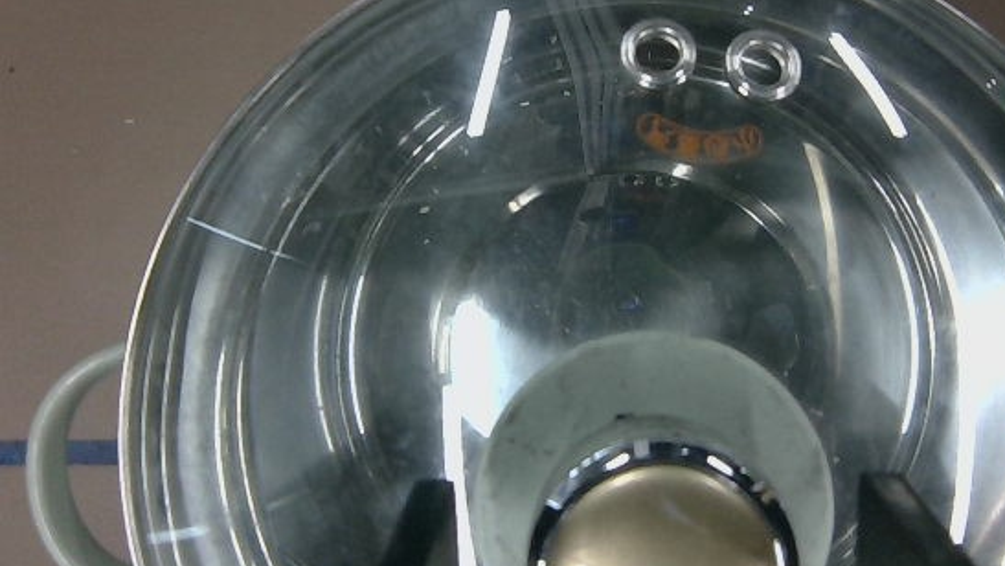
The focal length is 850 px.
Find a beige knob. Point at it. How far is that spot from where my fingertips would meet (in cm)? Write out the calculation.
Where the fingertips would meet: pixel (656, 515), depth ≈ 16.0 cm
Beige knob: pixel (664, 555), depth ≈ 13.4 cm
Forward = object depth - fingertip depth = 13.4 - 16.0 = -2.6 cm
Right of the fingertips ≈ -0.1 cm
Down from the fingertips ≈ -0.3 cm
Straight-line distance = √(forward² + right² + down²) = √((-2.6)² + (-0.1)² + (-0.3)²) = 2.6 cm
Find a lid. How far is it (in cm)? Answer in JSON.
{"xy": [708, 160], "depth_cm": 25.3}
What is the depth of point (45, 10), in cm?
32.7
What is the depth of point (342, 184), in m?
0.216
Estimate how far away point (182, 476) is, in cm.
19.7
